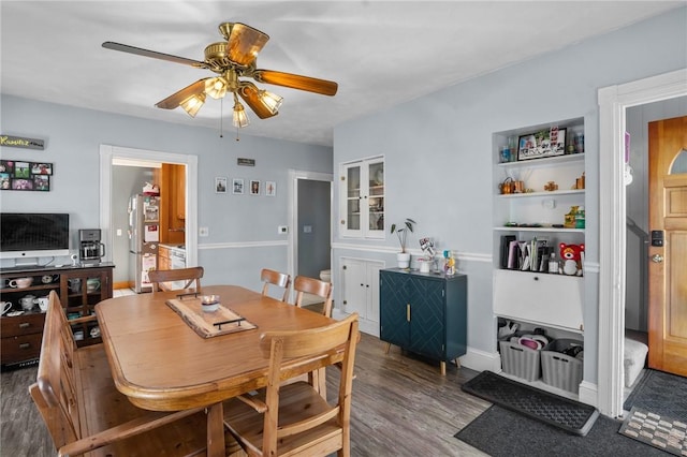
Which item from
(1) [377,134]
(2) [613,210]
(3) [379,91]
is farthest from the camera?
(1) [377,134]

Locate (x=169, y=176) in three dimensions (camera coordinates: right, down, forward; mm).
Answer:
(-2984, -891, 6273)

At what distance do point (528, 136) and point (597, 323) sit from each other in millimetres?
1547

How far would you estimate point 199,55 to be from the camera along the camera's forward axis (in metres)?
2.70

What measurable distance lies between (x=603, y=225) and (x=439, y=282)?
1238 millimetres

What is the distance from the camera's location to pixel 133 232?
6.51 m

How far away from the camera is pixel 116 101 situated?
12.3 ft

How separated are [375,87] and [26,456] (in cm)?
361

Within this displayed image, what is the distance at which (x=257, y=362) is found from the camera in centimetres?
146

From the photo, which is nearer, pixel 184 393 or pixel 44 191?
pixel 184 393

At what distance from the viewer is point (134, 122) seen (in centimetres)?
426

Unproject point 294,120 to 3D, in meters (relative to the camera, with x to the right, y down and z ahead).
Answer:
(-0.60, -1.33, 4.53)

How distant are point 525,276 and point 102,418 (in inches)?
114

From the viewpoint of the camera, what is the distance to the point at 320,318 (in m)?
2.09

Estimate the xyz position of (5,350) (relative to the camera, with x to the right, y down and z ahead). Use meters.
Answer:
(-2.97, 1.07, 3.23)

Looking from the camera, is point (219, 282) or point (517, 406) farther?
point (219, 282)

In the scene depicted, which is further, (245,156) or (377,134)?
(245,156)

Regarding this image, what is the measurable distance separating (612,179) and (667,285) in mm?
1407

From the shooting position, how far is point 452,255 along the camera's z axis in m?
3.38

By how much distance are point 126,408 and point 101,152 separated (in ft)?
10.9

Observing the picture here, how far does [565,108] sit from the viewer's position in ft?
8.82

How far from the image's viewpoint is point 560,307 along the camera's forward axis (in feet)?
9.05

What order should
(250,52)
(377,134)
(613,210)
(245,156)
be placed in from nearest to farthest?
(250,52) < (613,210) < (377,134) < (245,156)
